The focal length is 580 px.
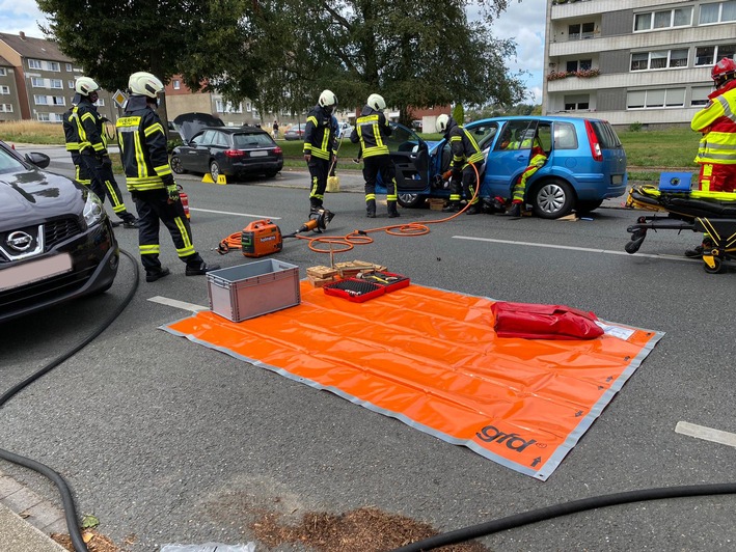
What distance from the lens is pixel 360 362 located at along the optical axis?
4199 millimetres

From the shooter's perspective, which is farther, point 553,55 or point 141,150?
point 553,55

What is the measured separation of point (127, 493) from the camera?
2817 millimetres

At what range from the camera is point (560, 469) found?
9.55 feet

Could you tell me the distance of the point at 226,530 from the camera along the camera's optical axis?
2.55 m

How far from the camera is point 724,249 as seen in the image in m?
6.26

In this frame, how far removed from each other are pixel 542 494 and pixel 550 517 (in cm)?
18

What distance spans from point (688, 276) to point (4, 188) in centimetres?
667

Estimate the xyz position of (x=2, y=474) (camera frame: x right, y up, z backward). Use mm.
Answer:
(-1883, -1024, -2996)

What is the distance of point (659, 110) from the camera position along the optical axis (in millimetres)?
41108

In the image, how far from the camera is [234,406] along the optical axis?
3.64 metres

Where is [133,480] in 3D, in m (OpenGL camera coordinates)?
(-1.18, -1.03, -2.91)

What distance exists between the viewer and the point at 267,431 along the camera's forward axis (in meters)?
3.34

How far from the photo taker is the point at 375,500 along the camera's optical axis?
8.94 feet

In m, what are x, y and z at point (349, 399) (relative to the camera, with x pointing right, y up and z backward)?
(-0.12, -0.79, -3.68)

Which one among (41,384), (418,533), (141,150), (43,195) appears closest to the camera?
(418,533)

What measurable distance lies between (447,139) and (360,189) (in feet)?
17.7

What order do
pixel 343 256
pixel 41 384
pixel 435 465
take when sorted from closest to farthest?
pixel 435 465 → pixel 41 384 → pixel 343 256

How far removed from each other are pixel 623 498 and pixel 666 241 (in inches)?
249

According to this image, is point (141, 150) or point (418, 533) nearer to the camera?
point (418, 533)

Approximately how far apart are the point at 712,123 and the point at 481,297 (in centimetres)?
380

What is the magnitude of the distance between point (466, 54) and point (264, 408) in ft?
88.9

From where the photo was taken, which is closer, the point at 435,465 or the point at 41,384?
the point at 435,465
